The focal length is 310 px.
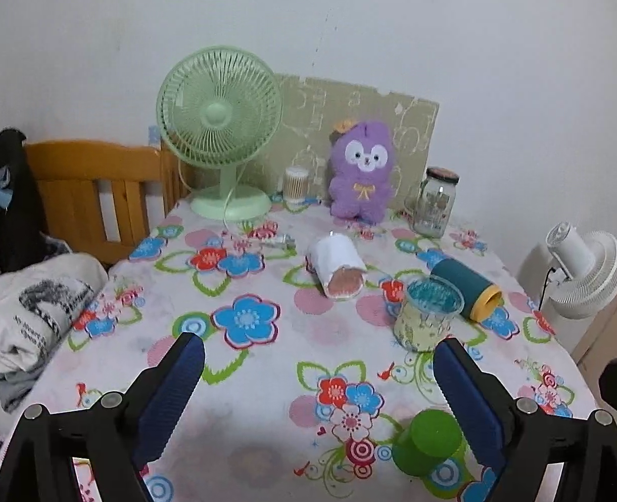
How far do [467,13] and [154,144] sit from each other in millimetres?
834

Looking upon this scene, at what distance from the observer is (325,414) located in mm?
273

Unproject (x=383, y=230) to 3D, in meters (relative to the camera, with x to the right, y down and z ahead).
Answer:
(0.158, -0.043, 0.644)

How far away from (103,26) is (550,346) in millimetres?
1179

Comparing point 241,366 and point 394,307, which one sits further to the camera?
point 394,307

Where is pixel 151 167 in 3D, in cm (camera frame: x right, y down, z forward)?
(-38.8, -20.5, 67.7)

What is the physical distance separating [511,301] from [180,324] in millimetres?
532

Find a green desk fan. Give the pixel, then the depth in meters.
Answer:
(220,130), 0.472 meters

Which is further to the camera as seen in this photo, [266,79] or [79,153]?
[79,153]

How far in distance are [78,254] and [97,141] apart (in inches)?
11.86

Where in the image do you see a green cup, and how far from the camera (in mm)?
[427,440], 206 mm

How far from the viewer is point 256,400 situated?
0.280 meters

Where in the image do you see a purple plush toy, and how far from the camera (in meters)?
(361,171), 0.627 meters

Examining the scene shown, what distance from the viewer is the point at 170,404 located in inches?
3.16

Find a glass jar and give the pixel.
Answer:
[437, 201]

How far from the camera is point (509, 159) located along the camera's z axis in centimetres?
68.9

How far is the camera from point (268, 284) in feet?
1.453

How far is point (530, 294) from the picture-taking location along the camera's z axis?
915mm

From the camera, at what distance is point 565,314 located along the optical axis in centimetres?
65.3

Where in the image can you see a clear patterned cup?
(427,314)

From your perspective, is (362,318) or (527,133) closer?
(362,318)

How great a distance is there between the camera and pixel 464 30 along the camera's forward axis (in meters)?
0.532

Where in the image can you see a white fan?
[583, 272]
